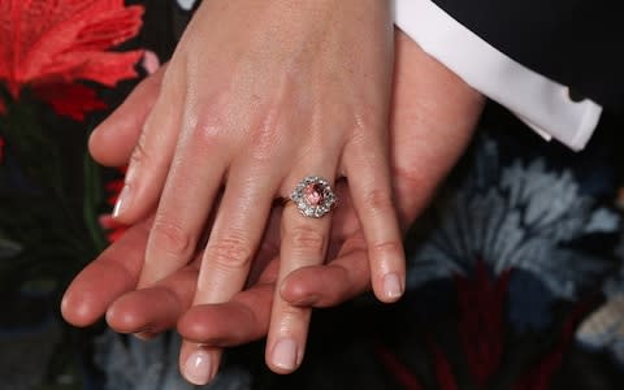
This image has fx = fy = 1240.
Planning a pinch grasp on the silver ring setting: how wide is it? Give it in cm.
1.5 centimeters.
